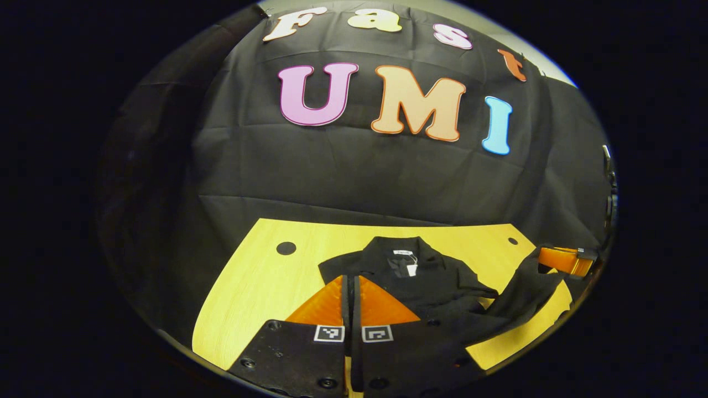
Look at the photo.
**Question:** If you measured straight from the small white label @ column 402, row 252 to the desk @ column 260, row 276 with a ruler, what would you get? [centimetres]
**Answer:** 33.2cm

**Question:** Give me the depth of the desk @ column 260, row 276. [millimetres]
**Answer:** 289mm

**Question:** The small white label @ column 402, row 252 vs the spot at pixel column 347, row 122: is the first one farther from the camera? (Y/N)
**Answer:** N

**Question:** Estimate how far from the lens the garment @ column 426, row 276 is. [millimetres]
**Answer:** 320mm

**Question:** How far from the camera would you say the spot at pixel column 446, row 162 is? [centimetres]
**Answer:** 57.9cm

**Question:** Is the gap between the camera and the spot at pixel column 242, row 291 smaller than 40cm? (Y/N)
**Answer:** Y

